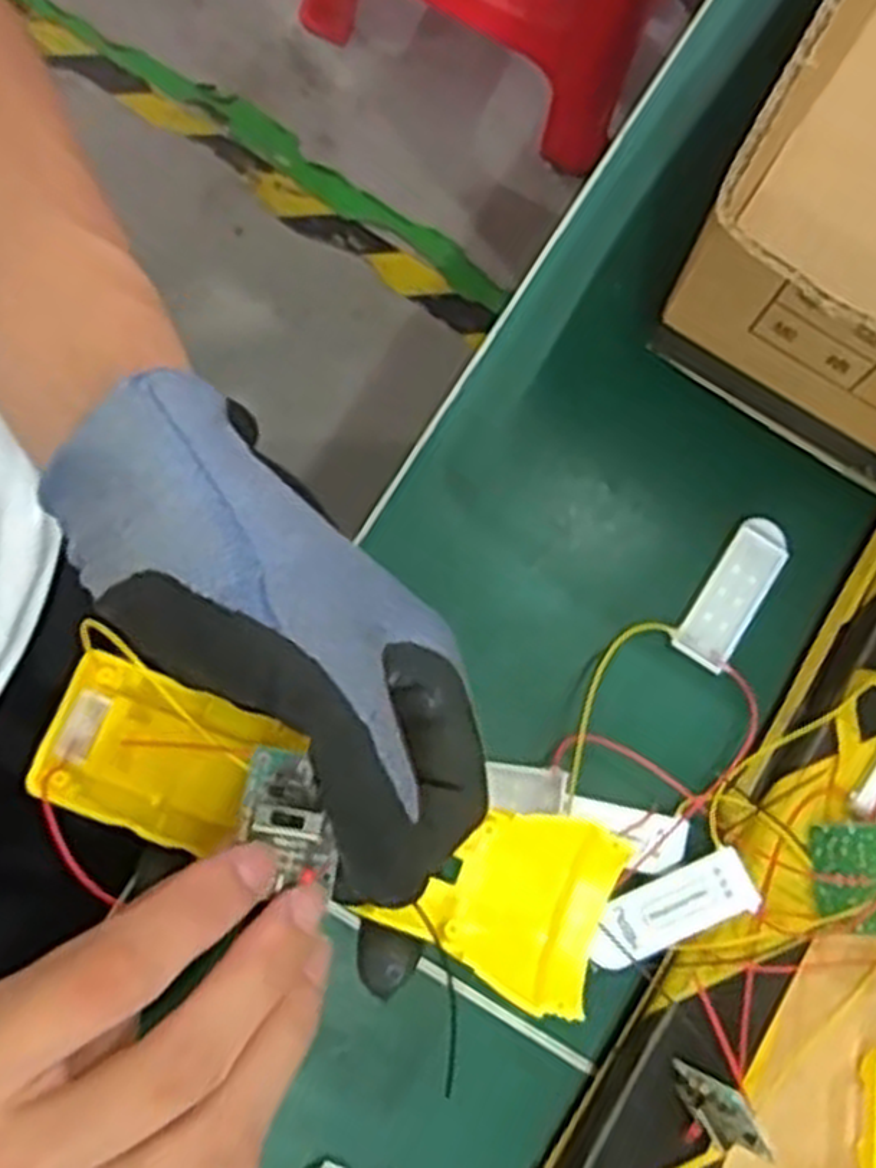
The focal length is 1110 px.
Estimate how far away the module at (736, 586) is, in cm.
39.6
